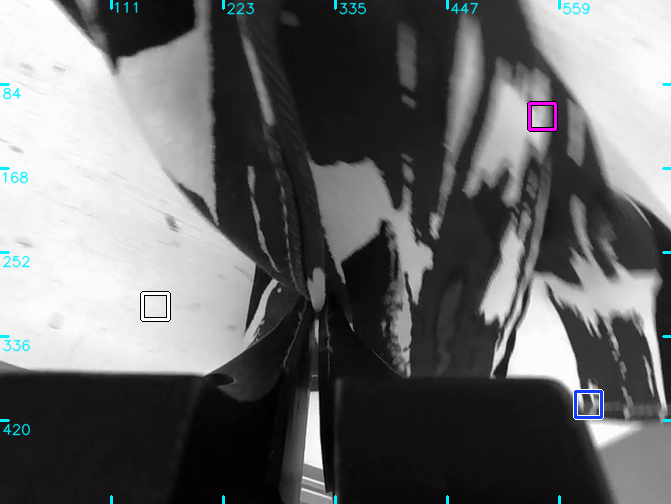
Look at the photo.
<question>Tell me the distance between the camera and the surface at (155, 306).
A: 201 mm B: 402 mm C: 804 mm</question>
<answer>A</answer>
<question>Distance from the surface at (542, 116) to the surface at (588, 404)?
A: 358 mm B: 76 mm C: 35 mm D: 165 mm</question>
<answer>D</answer>
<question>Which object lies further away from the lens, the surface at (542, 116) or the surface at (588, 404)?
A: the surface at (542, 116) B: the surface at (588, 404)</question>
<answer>B</answer>
